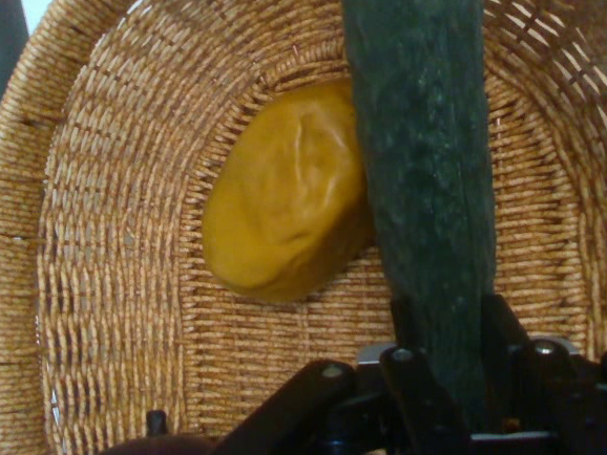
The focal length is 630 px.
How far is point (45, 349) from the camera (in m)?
0.262
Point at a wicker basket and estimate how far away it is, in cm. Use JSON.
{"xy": [143, 74], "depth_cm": 26.3}
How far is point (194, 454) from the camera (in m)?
0.243
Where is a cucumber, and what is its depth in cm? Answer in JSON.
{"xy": [414, 38], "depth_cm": 16.0}
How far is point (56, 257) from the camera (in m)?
0.266
